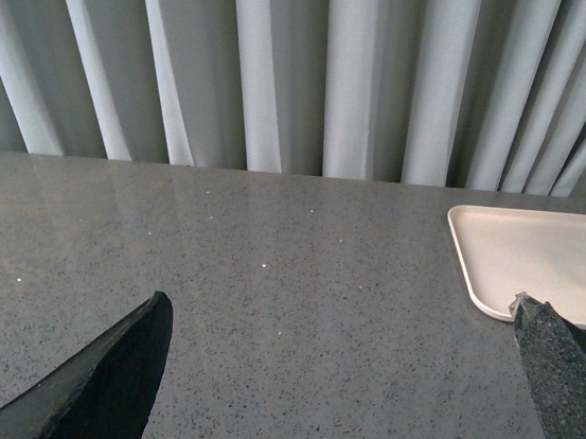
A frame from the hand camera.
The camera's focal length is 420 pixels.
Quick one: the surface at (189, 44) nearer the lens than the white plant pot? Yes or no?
not in this picture
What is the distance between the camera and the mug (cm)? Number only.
not visible
Where in the image do you see a plate, and how far from the camera (in cm)?
(514, 266), 49.6 centimetres
